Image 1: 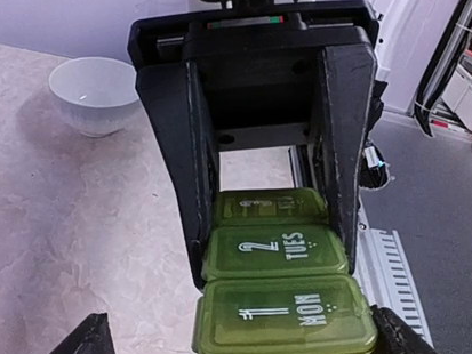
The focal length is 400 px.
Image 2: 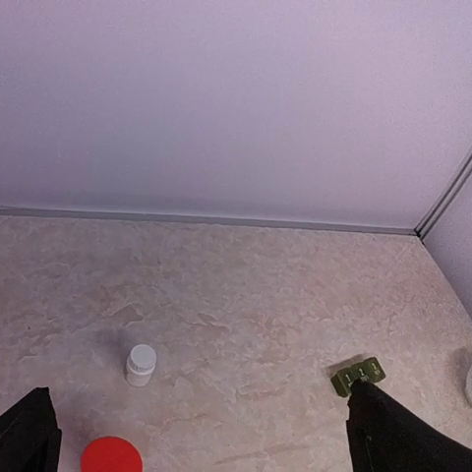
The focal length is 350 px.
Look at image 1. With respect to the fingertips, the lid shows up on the right side of the frame.
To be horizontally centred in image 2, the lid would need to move right.
